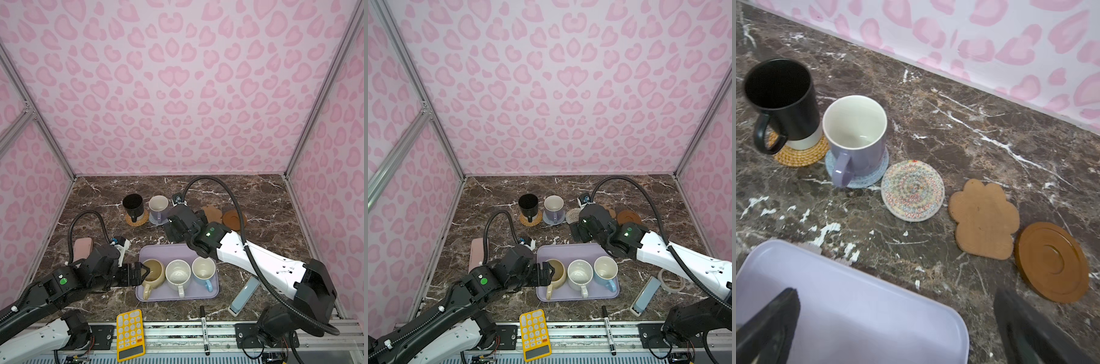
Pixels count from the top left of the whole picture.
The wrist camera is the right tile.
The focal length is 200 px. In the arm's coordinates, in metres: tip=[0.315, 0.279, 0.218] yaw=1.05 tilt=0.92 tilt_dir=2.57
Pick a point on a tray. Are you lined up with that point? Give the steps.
Tray: at (827, 277)
Going straight down, the gripper lands at: (882, 291)
Gap right in the image ≈ -0.077 m
Gap up in the image ≈ 0.017 m
Image right, in the arm's axes = (cos(yaw), sin(yaw)) = (cos(1.05), sin(1.05)) = (0.498, 0.867)
Image up, in the arm's axes = (-sin(yaw), cos(yaw)) = (-0.867, 0.498)
Move = gap right * image right + gap up * image up = -0.077 * (0.498, 0.867) + 0.017 * (-0.867, 0.498) = (-0.053, -0.058) m
Target = tip + move = (0.315, 0.279) + (-0.053, -0.058) = (0.262, 0.221) m
Distance to move = sqrt((-0.053)^2 + (-0.058)^2) = 0.079 m
Lined up (within 0.02 m)? 0.079 >= 0.02, so no
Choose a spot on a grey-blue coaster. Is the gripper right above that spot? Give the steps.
Grey-blue coaster: at (879, 171)
Going straight down, the gripper lands at: (882, 291)
Gap right in the image ≈ -0.009 m
Gap up in the image ≈ 0.171 m
Image right, in the arm's axes = (cos(yaw), sin(yaw)) = (cos(1.05), sin(1.05)) = (0.498, 0.867)
Image up, in the arm's axes = (-sin(yaw), cos(yaw)) = (-0.867, 0.498)
Move = gap right * image right + gap up * image up = -0.009 * (0.498, 0.867) + 0.171 * (-0.867, 0.498) = (-0.153, 0.077) m
Target = tip + move = (0.315, 0.279) + (-0.153, 0.077) = (0.162, 0.356) m
Distance to move = sqrt((-0.153)^2 + 0.077^2) = 0.171 m
Lined up (within 0.02 m)? 0.171 >= 0.02, so no
